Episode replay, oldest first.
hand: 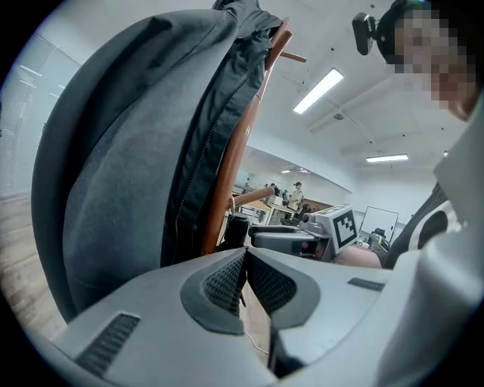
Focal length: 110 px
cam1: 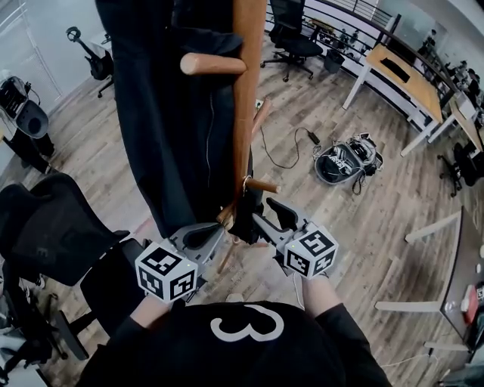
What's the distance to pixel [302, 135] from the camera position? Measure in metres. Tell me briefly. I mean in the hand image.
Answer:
Close to 3.10 m.
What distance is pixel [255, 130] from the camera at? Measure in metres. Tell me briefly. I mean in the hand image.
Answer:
About 2.98 m.
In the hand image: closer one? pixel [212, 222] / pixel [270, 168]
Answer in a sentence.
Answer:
Pixel [212, 222] is closer to the camera.
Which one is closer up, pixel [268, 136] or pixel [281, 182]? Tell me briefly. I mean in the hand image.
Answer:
pixel [268, 136]
